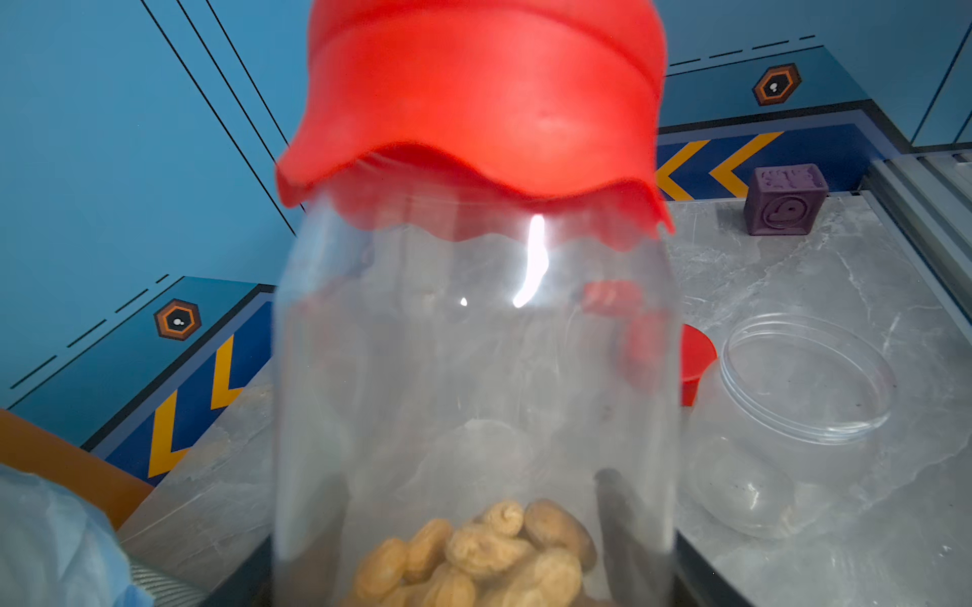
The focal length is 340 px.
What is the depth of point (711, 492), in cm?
24.1
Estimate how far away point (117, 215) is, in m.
0.351
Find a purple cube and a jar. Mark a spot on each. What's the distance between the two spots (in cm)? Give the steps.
Purple cube: at (787, 190), depth ≈ 37.0 cm
Jar: at (798, 386), depth ≈ 16.4 cm
Gap in the image plane ≈ 23.7 cm
Depth gap = 37.0 - 16.4 = 20.6 cm
Straight-line distance = √(gap in the image plane² + depth gap²) = √(23.7² + 20.6²) = 31.4 cm
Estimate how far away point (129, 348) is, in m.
0.365
